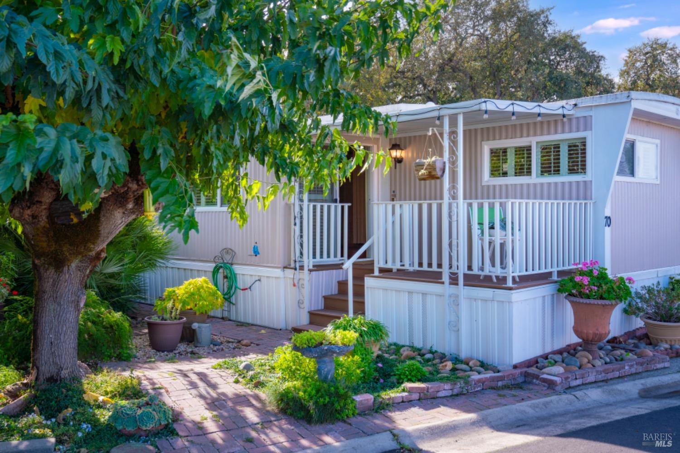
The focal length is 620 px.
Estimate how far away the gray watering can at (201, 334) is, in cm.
826.6
